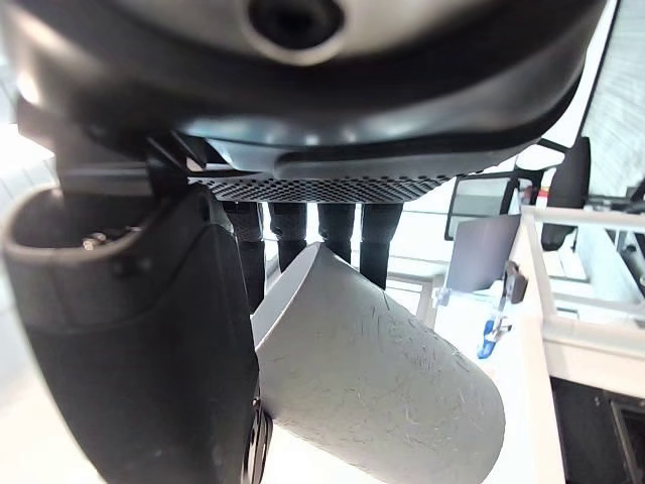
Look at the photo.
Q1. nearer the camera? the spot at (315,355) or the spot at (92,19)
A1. The spot at (92,19).

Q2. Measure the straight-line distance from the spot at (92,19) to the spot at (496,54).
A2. 2.1 inches.

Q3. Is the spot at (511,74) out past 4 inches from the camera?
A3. No.

